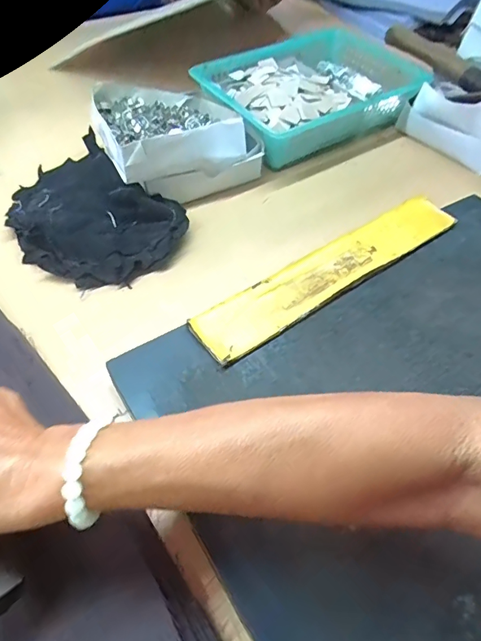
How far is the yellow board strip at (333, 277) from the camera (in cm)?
37.5
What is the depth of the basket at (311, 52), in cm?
55.3
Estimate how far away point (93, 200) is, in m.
0.413
